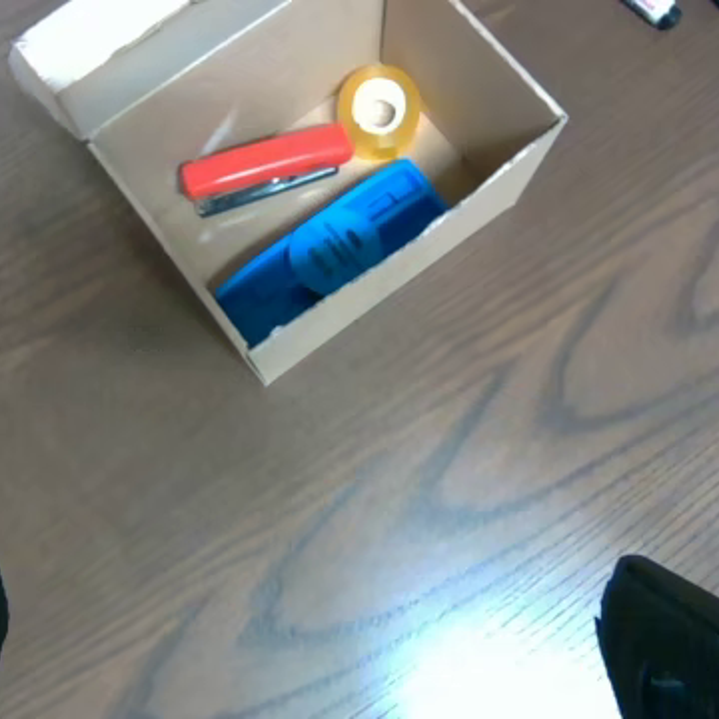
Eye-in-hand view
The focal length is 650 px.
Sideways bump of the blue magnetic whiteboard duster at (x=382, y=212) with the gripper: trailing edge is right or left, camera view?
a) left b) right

a

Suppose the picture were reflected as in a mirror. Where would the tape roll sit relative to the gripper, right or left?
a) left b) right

a

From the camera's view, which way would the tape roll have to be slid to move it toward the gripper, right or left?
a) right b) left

b

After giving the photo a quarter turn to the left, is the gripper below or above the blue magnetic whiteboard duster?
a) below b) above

a

